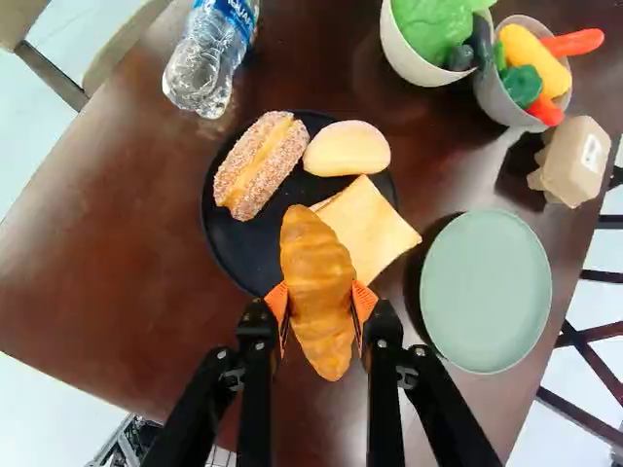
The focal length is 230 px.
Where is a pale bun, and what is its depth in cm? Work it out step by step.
Position in the image: (348, 150)
Endpoints: (306, 149), (389, 145)
Size in the image = √((389 - 306)² + (149 - 145)²) = 83 px
Physical size ≈ 10.3 cm
Distance from the camera = focal length × physical size / size in the image = 230 × 10.3 / 83 = 28.5 cm
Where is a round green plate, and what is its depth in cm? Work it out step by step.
Position in the image: (485, 290)
Endpoints: (485, 210), (485, 373)
Size in the image = 373 - 210 = 163 px
Physical size ≈ 25.3 cm
Distance from the camera = focal length × physical size / size in the image = 230 × 25.3 / 163 = 35.7 cm
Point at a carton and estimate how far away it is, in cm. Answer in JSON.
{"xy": [573, 161], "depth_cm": 34.5}
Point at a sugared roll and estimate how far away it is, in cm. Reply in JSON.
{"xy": [261, 165], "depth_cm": 24.0}
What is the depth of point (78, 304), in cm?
24.9
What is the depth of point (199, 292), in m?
0.278
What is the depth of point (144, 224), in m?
0.266
